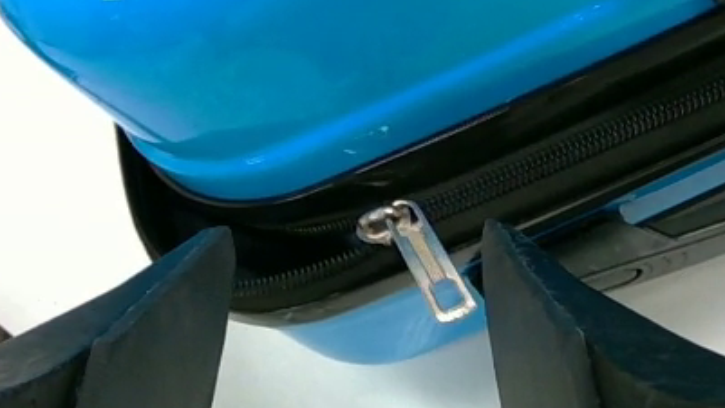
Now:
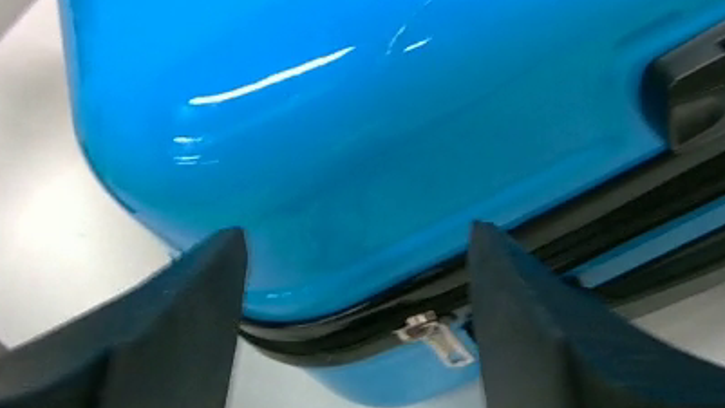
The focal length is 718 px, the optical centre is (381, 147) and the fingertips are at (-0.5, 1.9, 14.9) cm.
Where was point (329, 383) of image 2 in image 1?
[307, 339]
